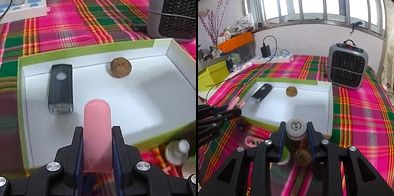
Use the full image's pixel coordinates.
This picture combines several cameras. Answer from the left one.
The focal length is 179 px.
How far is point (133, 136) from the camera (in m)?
0.185
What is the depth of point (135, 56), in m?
0.270
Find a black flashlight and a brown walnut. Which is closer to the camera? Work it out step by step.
Black flashlight: pixel (61, 92), depth ≈ 19.2 cm
Brown walnut: pixel (120, 68), depth ≈ 23.1 cm
Compare the depths: 19.2 < 23.1
Answer: black flashlight
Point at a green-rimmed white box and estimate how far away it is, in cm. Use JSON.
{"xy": [189, 69], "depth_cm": 24.2}
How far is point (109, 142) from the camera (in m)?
0.101
